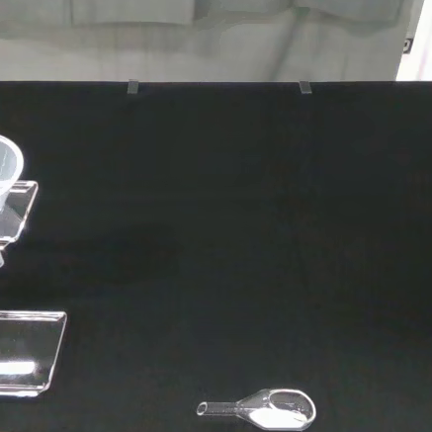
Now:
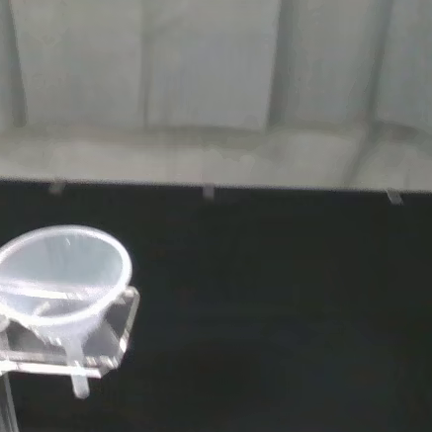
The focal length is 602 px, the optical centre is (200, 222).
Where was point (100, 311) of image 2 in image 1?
[1, 200]
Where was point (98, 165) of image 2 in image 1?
[30, 62]
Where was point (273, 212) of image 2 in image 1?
[191, 105]
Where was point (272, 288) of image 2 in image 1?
[183, 175]
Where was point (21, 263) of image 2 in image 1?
out of view
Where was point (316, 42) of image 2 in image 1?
out of view
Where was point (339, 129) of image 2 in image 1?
[263, 18]
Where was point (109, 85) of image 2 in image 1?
out of view
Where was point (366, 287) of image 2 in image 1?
[266, 170]
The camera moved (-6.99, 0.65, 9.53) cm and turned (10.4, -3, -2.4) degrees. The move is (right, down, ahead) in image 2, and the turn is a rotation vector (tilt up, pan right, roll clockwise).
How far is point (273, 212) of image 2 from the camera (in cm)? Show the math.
In image 1: (191, 105)
Lens distortion: small
Without the rotation = (191, 105) rotated by (-10.4, 3, 2.4) degrees = (225, 216)
Shift in x = 225 - 273 = -48 px
Pixels from centre = 225 - 200 = 25 px
Depth = (focal length × move right - pixels from centre × move ahead) / shift = (602 × (-6.99) - 25 × 9.53) / (-48) = (-4207.98 - 238.25) / (-48) = -4446.23 / (-48) = 92.6 cm
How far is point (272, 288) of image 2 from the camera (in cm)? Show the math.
In image 1: (183, 175)
Lens distortion: small
Without the rotation = (183, 175) rotated by (-10.4, 3, 2.4) degrees = (214, 285)
Shift in x = 214 - 272 = -58 px
Pixels from centre = 214 - 200 = 14 px
Depth = (focal length × move right - pixels from centre × move ahead) / shift = (602 × (-6.99) - 14 × 9.53) / (-58) = (-4207.98 - 133.42) / (-58) = -4341.4 / (-58) = 74.9 cm
